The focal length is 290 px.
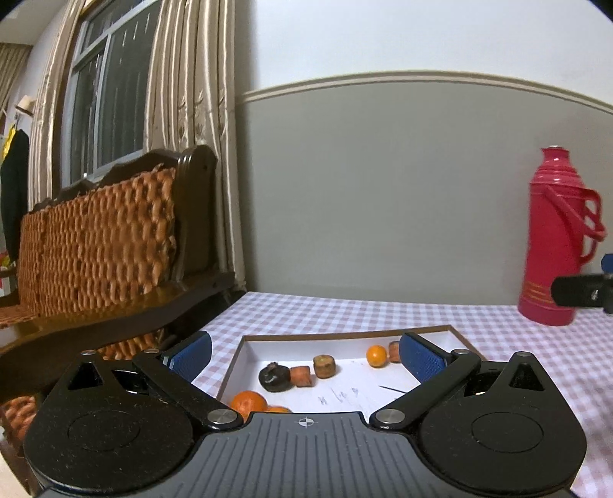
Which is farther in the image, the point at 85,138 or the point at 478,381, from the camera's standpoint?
the point at 85,138

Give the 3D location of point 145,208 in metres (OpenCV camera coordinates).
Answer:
(-0.419, -0.146, 0.655)

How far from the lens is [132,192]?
0.679 metres

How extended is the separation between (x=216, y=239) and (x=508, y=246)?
2.483 feet

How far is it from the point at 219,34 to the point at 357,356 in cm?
92.3

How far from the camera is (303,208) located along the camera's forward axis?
72.3 centimetres

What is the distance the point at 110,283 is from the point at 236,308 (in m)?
0.398

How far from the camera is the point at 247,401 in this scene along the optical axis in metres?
0.283

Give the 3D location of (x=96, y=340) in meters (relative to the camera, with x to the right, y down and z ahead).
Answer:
(-0.319, 0.117, 0.339)

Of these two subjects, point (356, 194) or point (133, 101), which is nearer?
point (356, 194)

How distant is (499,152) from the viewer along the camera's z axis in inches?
20.83

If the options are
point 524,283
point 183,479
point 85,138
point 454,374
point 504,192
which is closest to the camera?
point 183,479

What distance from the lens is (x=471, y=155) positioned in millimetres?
557

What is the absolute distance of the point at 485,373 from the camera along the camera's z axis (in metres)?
0.081

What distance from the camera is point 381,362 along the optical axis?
388 mm

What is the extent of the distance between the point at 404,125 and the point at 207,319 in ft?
2.196

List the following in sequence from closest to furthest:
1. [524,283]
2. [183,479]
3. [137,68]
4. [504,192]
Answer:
[183,479], [524,283], [504,192], [137,68]

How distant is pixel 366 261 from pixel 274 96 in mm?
509

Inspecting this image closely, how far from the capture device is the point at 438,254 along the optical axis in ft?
2.081

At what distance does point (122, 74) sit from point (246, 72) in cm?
99.5

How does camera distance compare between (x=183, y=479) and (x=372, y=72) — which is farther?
(x=372, y=72)

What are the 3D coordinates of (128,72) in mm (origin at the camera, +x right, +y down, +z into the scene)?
(-933, -1006, 1035)

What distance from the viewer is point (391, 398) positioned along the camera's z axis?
1.066ft
